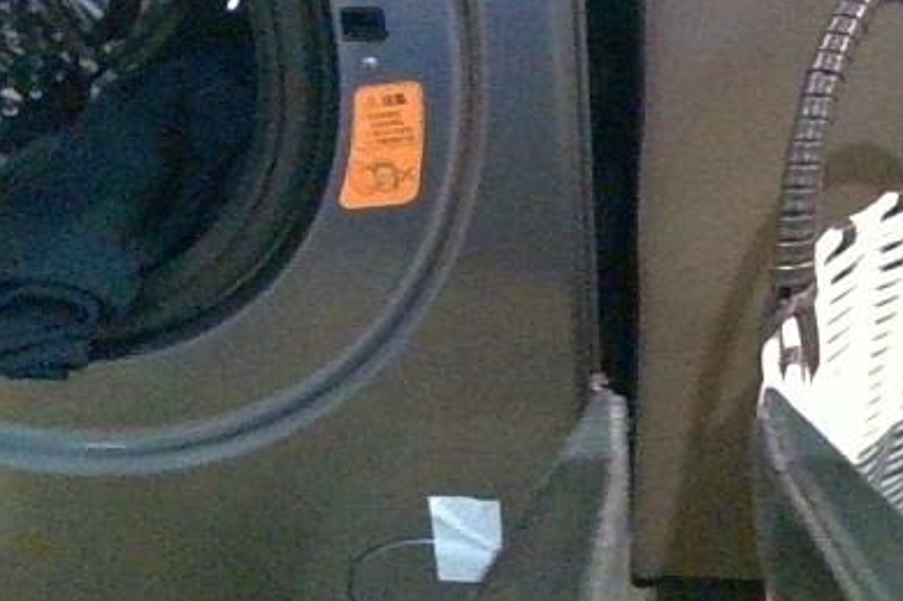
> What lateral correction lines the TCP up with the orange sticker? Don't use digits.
Left by four inches.
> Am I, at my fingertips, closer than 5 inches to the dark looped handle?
No.
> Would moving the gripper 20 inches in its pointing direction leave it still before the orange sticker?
No.
